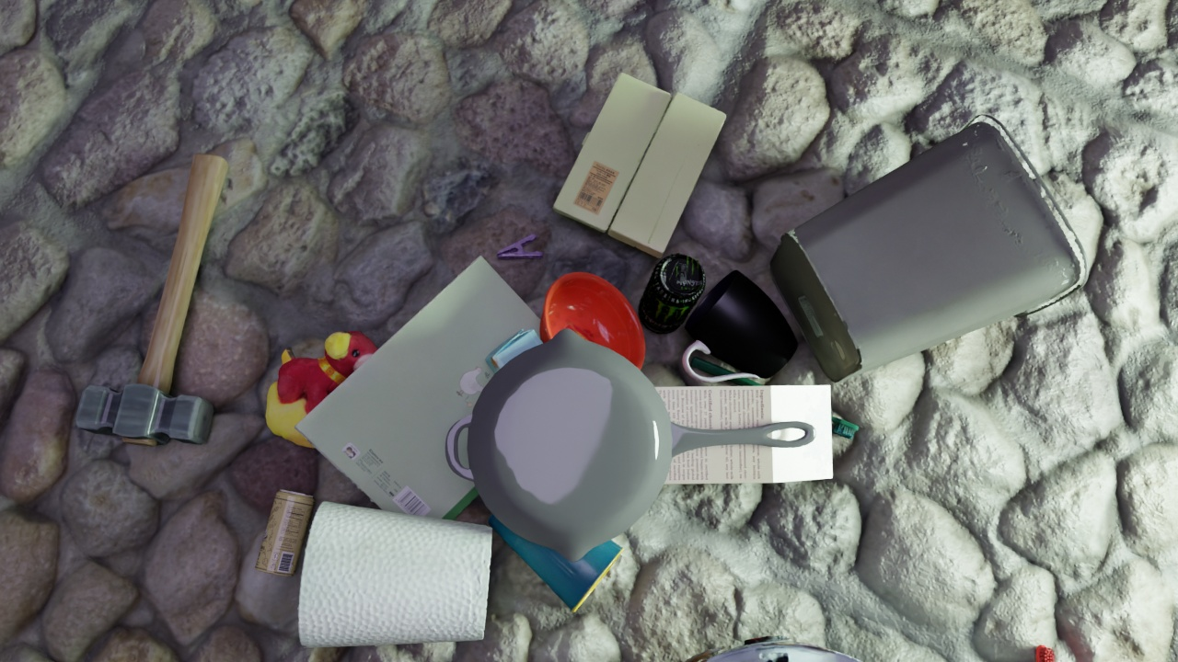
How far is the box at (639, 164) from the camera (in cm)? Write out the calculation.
Opposite edges: (680, 93), (613, 238)
True span ≈ 17.7 cm
Span in the image = √((680 − 613)² + (238 − 93)²) = 160 px
Focal length ≈ 840 px
Depth = focal length × true span ÷ span in the image = 840 × 17.7 ÷ 160 = 92.9 cm
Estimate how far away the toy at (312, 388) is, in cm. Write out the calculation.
Opposite edges: (356, 330), (286, 440)
True span ≈ 13.5 cm
Span in the image = √((356 − 286)² + (440 − 330)²) = 130 px
Depth = focal length × true span ÷ span in the image = 840 × 13.5 ÷ 130 = 87.2 cm
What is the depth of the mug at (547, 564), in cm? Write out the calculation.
Opposite edges: (490, 517), (578, 609)
True span ≈ 12.6 cm
Span in the image = √((578 − 490)² + (609 − 517)²) = 127 px
Depth = focal length × true span ÷ span in the image = 840 × 12.6 ÷ 127 = 83.3 cm
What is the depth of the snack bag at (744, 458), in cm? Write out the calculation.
Opposite edges: (656, 390), (830, 387)
True span ≈ 17.7 cm
Span in the image = √((830 − 656)² + (390 − 387)²) = 174 px
Depth = focal length × true span ÷ span in the image = 840 × 17.7 ÷ 174 = 85.4 cm
